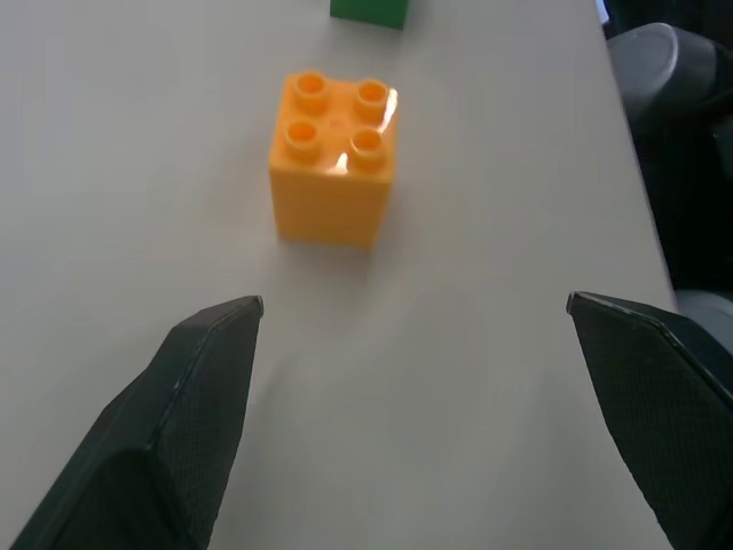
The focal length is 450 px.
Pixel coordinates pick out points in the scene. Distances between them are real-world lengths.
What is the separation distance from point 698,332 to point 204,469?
0.255ft

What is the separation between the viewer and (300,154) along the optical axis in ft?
0.343

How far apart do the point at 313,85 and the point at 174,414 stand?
0.088 m

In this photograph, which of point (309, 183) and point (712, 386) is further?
point (309, 183)

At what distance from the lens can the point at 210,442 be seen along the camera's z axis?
0.231 feet

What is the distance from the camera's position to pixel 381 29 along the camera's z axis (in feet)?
0.596

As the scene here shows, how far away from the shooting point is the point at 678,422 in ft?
0.225

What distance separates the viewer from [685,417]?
0.220 ft

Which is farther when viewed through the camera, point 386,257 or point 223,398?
point 386,257

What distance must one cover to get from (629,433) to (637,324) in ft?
0.076

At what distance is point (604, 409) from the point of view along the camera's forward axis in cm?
9.0

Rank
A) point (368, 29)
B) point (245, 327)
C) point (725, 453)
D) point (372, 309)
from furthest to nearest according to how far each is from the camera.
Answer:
point (368, 29)
point (372, 309)
point (245, 327)
point (725, 453)

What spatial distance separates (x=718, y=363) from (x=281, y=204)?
9.5cm

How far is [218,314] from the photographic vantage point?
8.1cm

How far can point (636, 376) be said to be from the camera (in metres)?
0.076

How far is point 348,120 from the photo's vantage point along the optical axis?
0.113 m

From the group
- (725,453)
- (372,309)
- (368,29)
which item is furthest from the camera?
(368,29)

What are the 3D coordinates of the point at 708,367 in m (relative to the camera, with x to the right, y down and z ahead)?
(0.049, 0.013, 0.063)

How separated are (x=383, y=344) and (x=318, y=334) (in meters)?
0.018

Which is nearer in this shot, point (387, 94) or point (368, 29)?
point (387, 94)

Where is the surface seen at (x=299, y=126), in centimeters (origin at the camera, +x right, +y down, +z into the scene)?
(-1.6, -3.6, 10.8)

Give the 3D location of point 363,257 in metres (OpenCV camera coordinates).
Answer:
(-0.001, -0.006, 0.134)

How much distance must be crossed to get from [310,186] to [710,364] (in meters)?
0.086
